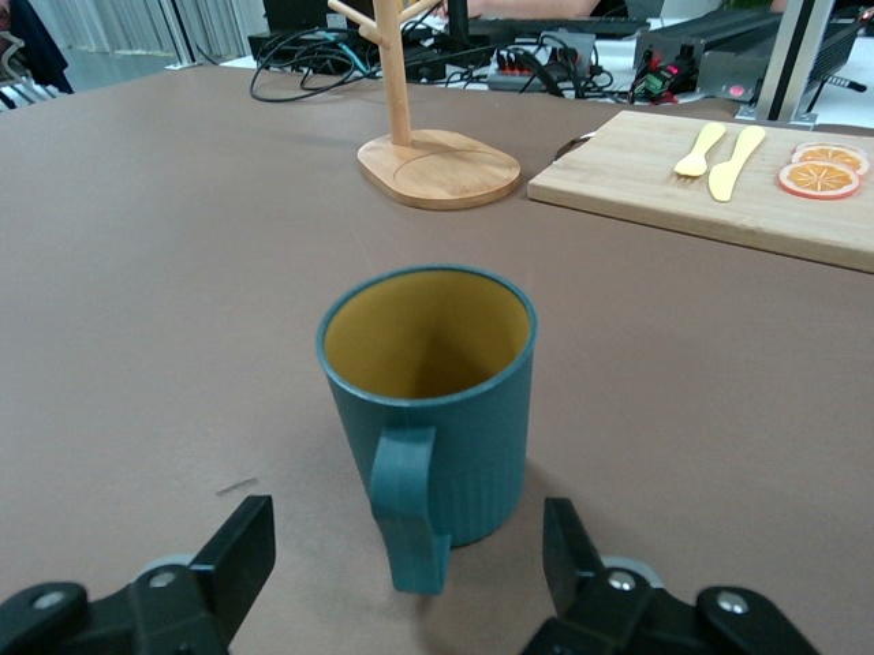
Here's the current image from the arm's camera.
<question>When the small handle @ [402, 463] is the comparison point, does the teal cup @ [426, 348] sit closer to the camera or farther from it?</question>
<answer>Farther.</answer>
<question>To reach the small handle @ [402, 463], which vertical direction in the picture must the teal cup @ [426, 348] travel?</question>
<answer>Down.</answer>
